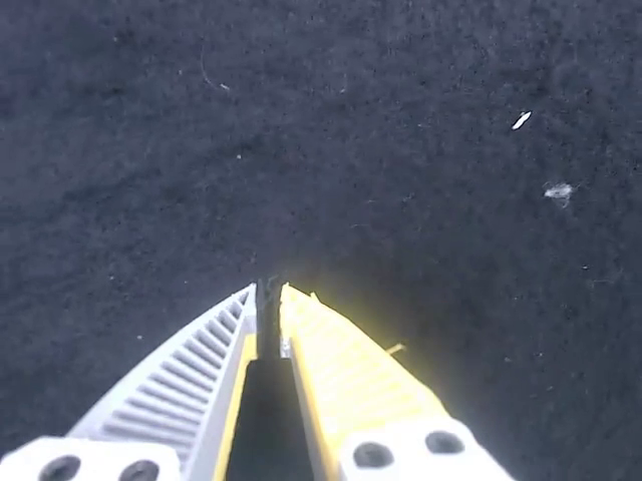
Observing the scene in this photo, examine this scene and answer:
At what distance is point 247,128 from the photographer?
127 millimetres

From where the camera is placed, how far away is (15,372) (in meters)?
0.118

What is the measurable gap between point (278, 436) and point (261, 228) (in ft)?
0.203

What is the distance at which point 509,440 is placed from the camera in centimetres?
16.2

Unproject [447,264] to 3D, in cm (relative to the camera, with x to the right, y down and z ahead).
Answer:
(4.5, 1.0, 14.8)

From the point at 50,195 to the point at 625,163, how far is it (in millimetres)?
185

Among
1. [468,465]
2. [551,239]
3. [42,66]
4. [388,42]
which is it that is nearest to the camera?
[468,465]

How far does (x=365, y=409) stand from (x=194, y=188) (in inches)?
2.90

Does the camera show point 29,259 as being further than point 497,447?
No

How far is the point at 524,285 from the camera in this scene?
157mm

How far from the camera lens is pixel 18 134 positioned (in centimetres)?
11.4

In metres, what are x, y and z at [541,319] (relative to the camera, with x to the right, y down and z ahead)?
(0.081, 0.030, 0.160)

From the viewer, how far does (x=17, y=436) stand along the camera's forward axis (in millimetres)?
119

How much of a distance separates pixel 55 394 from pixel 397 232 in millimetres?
106

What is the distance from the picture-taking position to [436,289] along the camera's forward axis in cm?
14.8

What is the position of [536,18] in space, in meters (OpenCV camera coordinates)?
(0.073, -0.070, 0.148)

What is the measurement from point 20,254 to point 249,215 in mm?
59

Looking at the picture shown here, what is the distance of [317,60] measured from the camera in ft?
0.430

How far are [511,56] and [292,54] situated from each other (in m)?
0.072

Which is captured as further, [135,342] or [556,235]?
[556,235]

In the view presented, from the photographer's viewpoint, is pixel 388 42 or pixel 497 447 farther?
pixel 497 447

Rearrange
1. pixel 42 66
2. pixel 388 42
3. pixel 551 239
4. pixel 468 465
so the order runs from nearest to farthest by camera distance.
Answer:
pixel 468 465 < pixel 42 66 < pixel 388 42 < pixel 551 239

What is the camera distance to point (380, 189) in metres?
0.140
